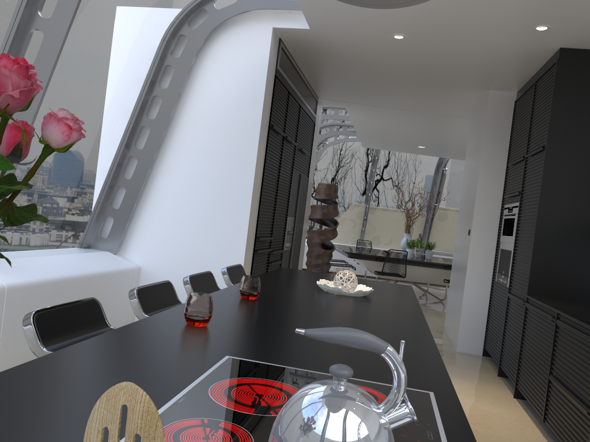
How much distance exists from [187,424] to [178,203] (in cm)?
386

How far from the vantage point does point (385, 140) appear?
972 cm

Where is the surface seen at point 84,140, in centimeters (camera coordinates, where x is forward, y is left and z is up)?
(411, 170, 65)

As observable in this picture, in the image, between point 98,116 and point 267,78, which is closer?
point 98,116

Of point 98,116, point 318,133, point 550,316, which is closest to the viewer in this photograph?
point 550,316

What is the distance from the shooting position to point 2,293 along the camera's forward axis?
309cm

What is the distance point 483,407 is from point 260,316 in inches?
104

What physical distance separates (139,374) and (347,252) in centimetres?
780

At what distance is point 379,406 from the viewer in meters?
0.88

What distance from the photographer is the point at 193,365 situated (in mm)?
1308

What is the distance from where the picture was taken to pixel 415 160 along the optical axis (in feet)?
39.8

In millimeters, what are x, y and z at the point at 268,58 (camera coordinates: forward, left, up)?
(4517, 232, 1439)

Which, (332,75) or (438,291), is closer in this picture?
(332,75)

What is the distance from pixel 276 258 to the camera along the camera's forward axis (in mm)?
5747

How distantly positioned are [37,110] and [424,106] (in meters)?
4.91

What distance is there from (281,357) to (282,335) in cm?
28

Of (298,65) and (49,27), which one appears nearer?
(49,27)

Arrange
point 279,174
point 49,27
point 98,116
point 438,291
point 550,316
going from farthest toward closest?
point 438,291 → point 279,174 → point 98,116 → point 550,316 → point 49,27

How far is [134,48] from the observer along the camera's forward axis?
4223 millimetres

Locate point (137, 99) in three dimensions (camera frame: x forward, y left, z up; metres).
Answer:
(4.57, 1.40, 1.09)

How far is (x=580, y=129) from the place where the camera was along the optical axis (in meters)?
4.13

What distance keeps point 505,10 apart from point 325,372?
3259 mm

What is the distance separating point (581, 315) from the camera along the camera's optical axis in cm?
329
